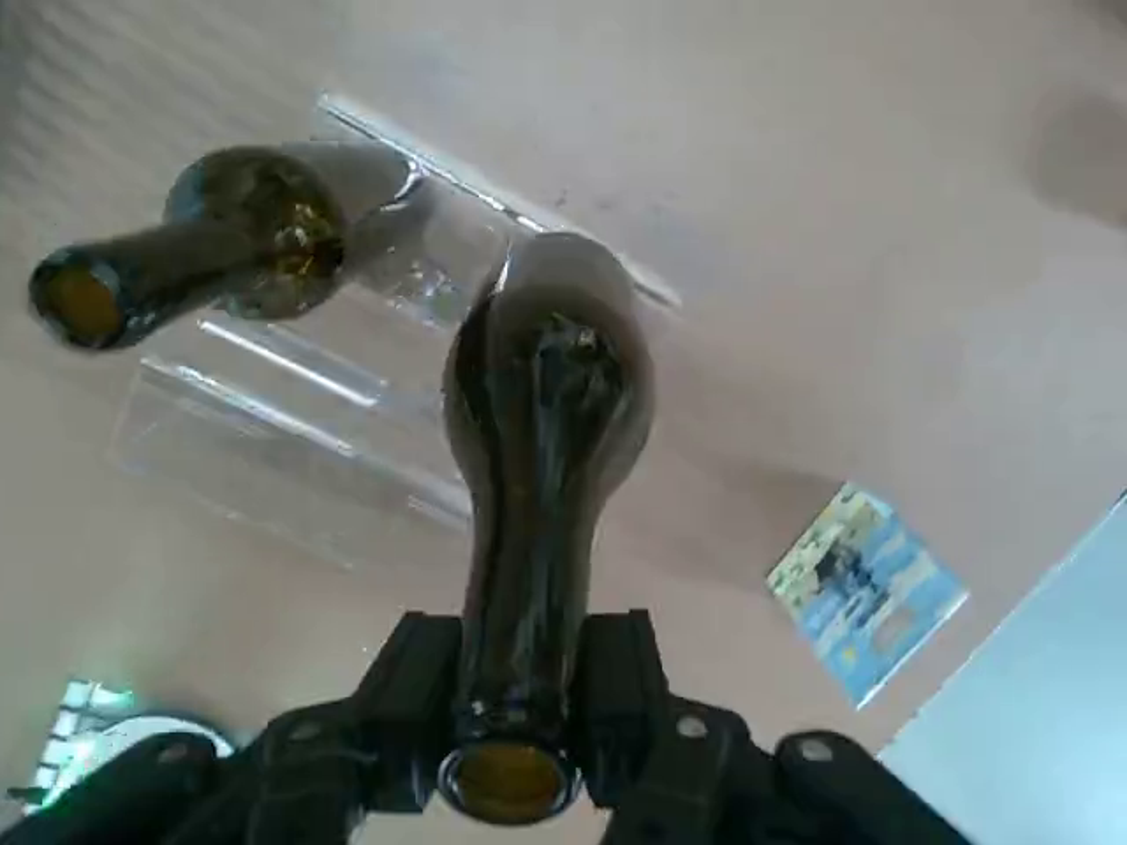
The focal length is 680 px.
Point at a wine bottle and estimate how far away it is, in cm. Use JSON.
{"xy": [268, 224], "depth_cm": 25.2}
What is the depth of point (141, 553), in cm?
59.3
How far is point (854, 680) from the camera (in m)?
0.512
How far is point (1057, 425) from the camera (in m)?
0.597
